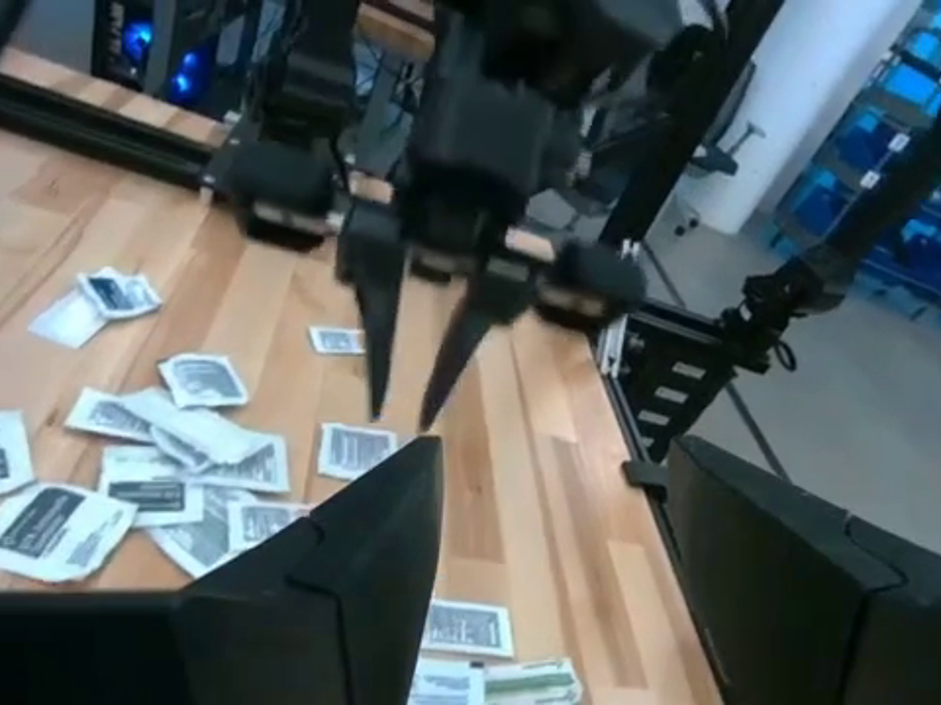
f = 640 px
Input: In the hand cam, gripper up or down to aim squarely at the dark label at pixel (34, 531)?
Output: down
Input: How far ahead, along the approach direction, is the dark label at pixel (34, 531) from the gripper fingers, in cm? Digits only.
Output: 15.9
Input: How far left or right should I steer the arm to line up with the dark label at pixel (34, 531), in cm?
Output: left: 23.7
